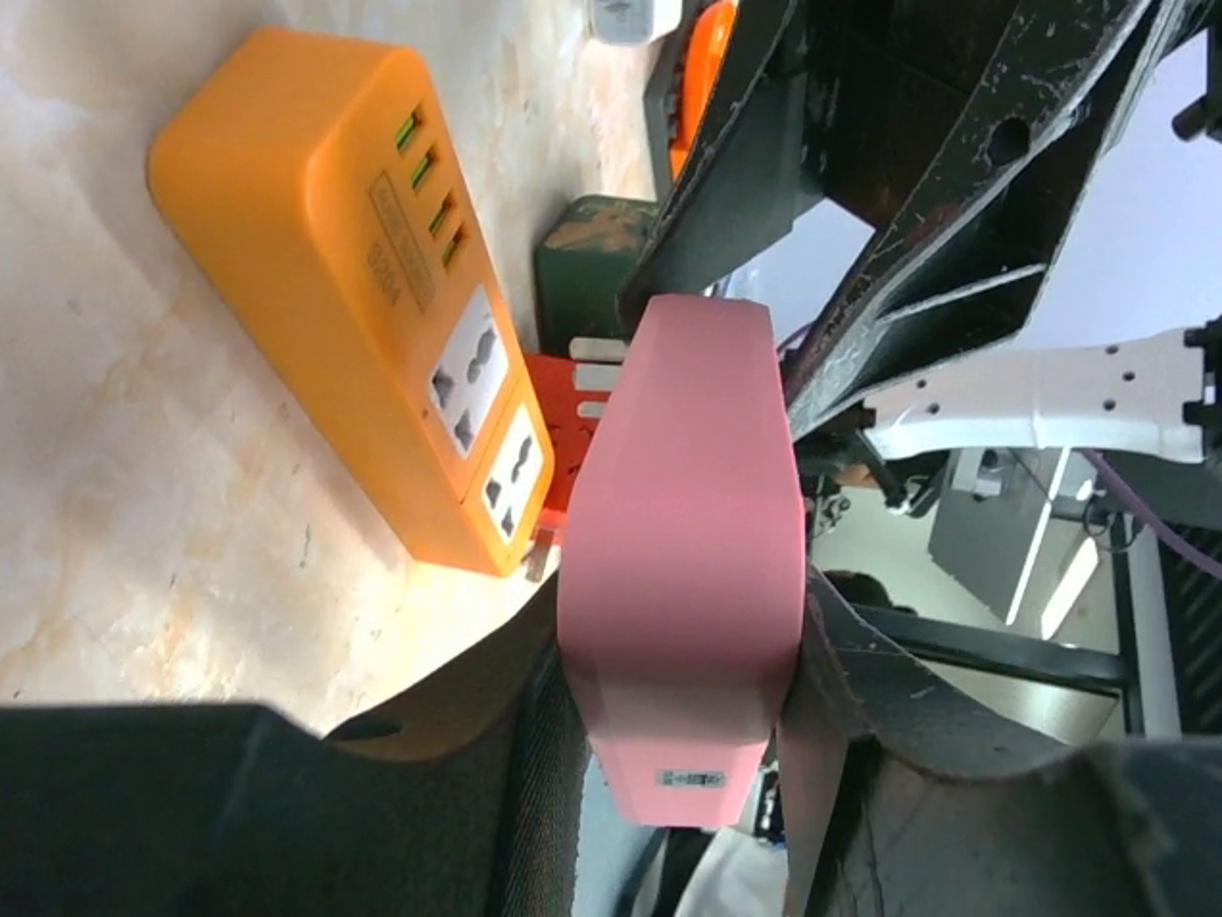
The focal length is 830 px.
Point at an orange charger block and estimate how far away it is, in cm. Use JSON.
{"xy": [304, 164], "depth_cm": 13.8}
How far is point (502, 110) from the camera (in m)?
0.270
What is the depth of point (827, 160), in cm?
23.3
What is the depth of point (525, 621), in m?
0.109
